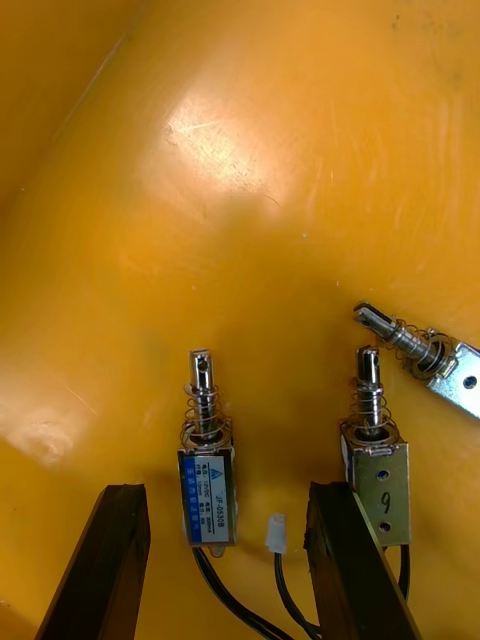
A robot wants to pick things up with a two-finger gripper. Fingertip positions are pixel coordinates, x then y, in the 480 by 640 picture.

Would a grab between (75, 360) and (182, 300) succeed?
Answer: No

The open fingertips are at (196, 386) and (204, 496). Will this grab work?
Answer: No

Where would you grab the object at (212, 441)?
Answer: [[143, 446], [272, 440]]

